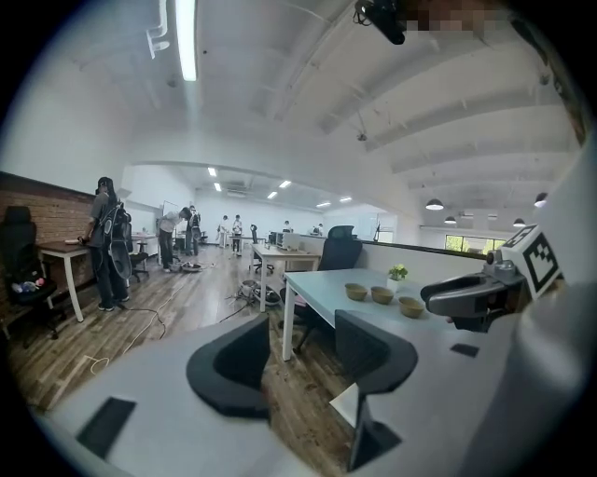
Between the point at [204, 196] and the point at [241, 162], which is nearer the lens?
point at [241, 162]
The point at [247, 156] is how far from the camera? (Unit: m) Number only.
2.32
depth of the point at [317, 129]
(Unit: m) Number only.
2.86
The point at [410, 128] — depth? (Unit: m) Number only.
2.18
